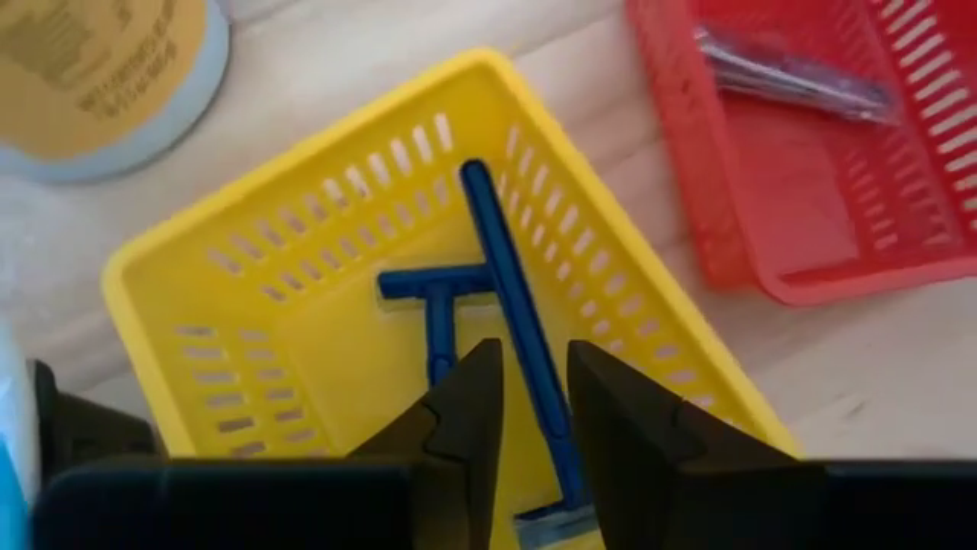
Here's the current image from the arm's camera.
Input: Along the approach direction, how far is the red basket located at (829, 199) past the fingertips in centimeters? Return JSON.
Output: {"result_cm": 7.6}
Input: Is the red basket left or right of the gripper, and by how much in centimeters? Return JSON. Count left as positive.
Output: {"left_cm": -10.8}
